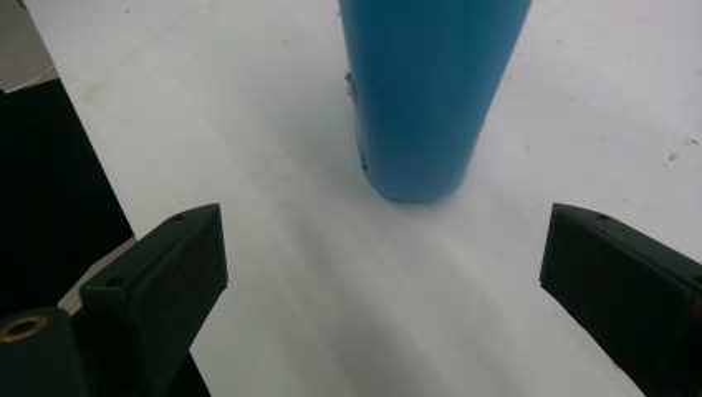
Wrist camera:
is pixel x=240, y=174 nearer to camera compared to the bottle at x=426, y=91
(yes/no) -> no
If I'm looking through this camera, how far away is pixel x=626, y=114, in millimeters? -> Somewhere near 160 mm.
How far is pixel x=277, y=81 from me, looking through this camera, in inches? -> I'd estimate 8 in.
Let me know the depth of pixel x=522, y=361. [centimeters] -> 13 cm.
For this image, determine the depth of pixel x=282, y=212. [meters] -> I'd say 0.16 m.
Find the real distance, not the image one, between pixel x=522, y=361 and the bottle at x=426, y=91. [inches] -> I get 4 in.
